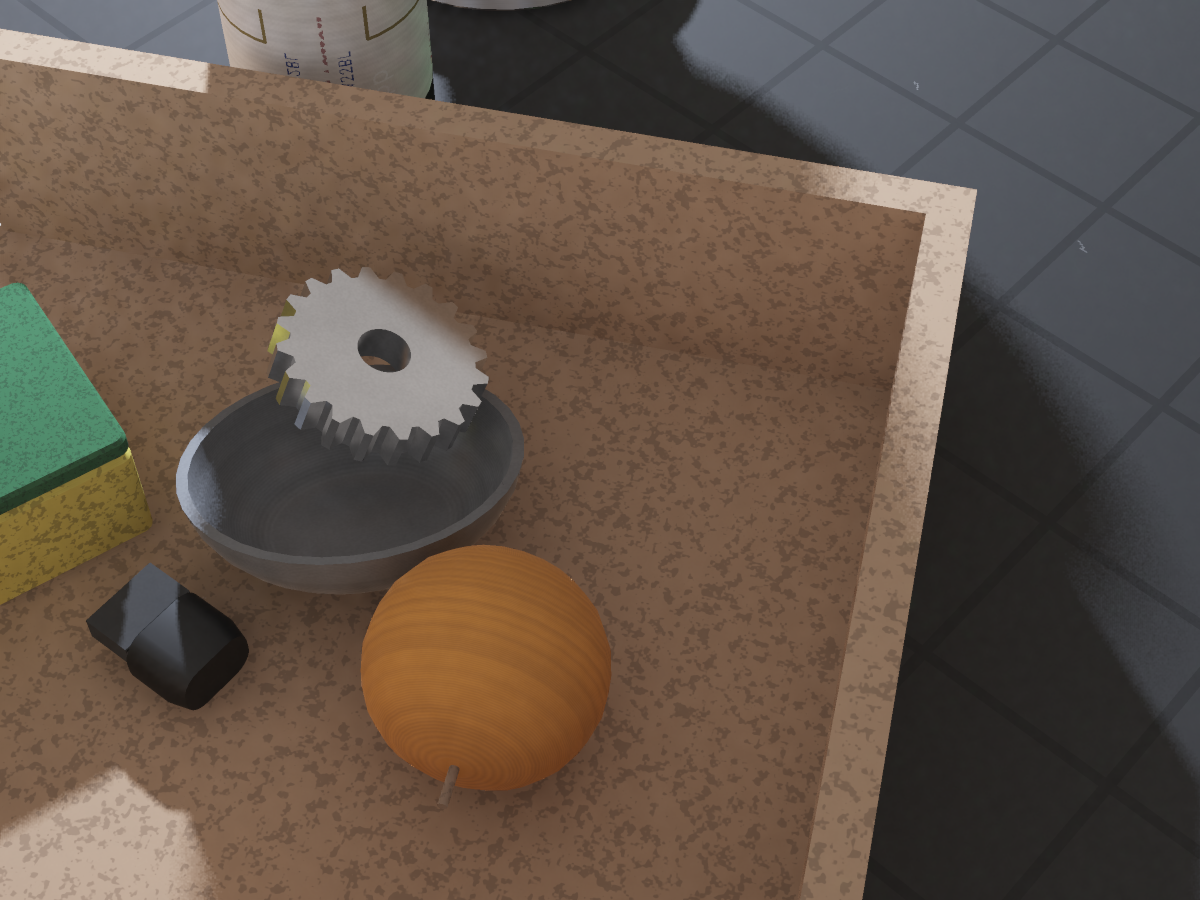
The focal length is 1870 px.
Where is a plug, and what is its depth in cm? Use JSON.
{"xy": [170, 638], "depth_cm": 47.0}
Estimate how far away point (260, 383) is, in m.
0.544
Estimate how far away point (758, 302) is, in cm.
52.7
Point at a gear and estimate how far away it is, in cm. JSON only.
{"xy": [364, 394], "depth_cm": 48.3}
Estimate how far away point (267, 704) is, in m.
0.478
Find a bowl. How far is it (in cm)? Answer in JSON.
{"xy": [340, 496], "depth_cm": 51.2}
